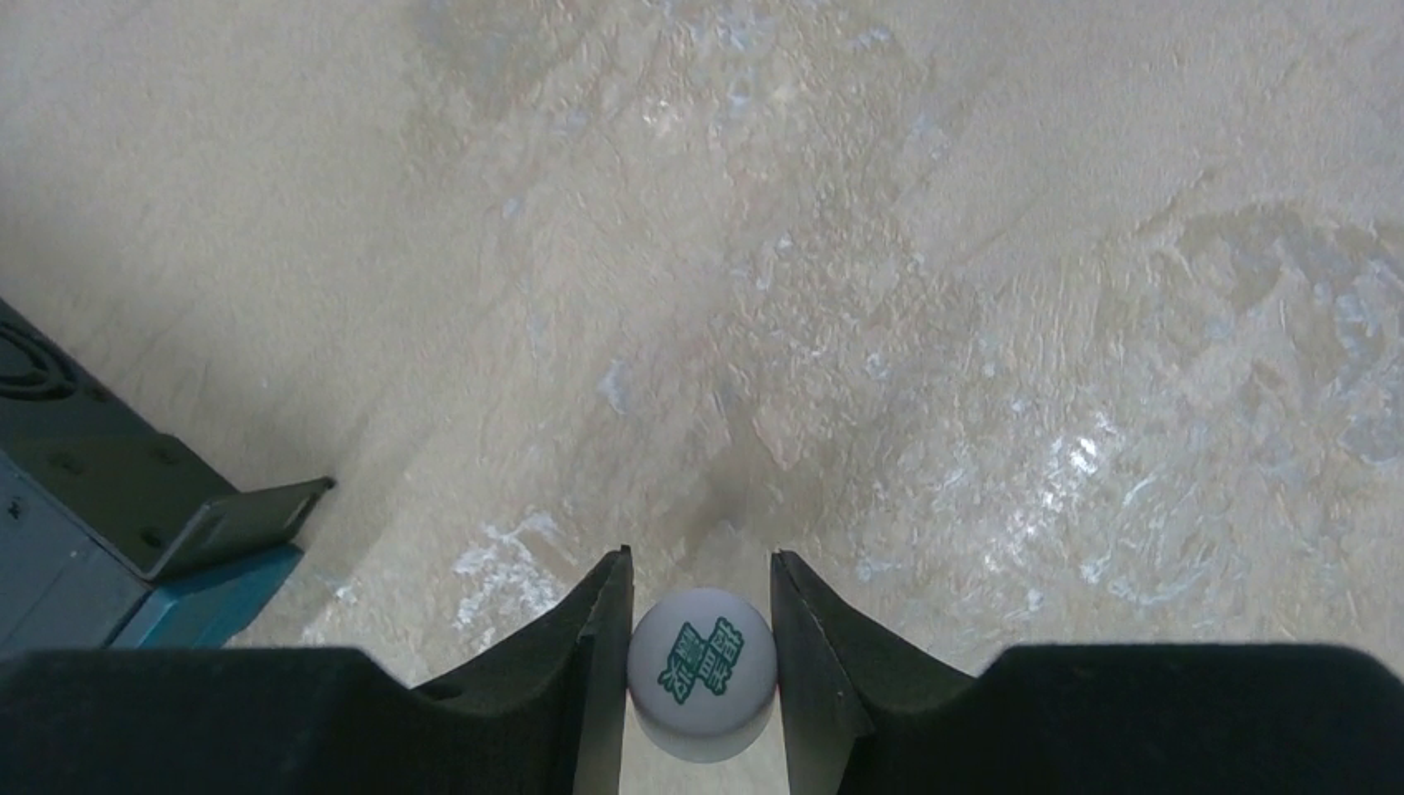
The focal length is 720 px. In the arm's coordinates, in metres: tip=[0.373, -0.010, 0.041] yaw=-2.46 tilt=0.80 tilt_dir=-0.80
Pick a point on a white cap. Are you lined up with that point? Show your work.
White cap: at (704, 645)
Where the gripper would land if lowered vertically: (703, 582)
Gap right in the image ≈ 0.003 m
Gap up in the image ≈ -0.005 m
Image right, in the arm's axes = (cos(yaw), sin(yaw)) = (cos(-2.46), sin(-2.46)) = (-0.777, -0.630)
Image up, in the arm's axes = (-sin(yaw), cos(yaw)) = (0.630, -0.777)
Move = gap right · image right + gap up · image up = 0.003 · (-0.777, -0.630) + (-0.005) · (0.630, -0.777) = (-0.005, 0.002) m
Goal = tip + move = (0.373, -0.010) + (-0.005, 0.002) = (0.368, -0.008) m
Length of the move = √((-0.005)² + 0.002²) = 0.005 m
Lined up (within 0.02 m)? 0.005 < 0.02, so yes
